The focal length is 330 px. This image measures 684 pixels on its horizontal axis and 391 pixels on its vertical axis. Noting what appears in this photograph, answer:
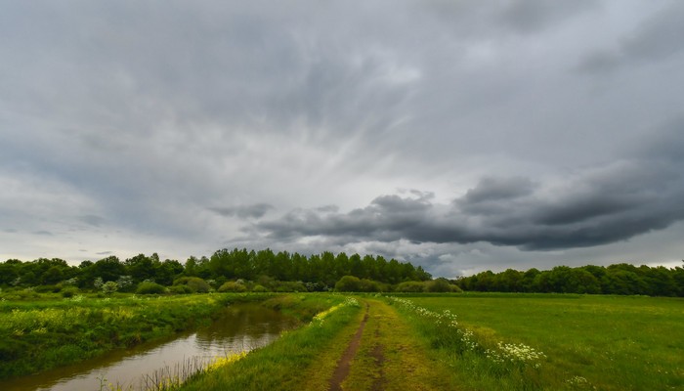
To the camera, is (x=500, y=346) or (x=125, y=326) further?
(x=125, y=326)

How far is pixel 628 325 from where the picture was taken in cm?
2967

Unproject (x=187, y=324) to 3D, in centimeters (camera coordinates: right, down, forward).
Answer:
(-1744, 1447, 3706)

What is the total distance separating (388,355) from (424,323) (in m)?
8.21

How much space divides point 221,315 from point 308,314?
43.6 ft

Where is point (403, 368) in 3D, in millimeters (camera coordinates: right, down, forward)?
(2523, 7124, 13594)

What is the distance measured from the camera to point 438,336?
18047 mm

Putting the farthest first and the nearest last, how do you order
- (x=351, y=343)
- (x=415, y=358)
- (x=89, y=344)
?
(x=89, y=344) > (x=351, y=343) > (x=415, y=358)

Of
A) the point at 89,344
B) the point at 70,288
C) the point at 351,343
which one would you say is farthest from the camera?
the point at 70,288

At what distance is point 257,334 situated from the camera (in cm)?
3238

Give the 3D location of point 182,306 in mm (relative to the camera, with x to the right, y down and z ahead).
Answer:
(-19752, 13711, 40688)

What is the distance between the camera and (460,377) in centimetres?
1162

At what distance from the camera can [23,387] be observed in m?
15.7

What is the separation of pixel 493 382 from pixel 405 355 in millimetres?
5610

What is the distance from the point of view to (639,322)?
31.6 metres

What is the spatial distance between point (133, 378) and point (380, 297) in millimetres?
58587

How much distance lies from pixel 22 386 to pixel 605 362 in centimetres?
2821

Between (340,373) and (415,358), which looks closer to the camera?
(340,373)

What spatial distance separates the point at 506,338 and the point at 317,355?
12229 mm

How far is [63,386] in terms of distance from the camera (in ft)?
52.5

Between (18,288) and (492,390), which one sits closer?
(492,390)

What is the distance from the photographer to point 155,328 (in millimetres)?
30422

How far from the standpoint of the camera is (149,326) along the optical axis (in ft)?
99.1
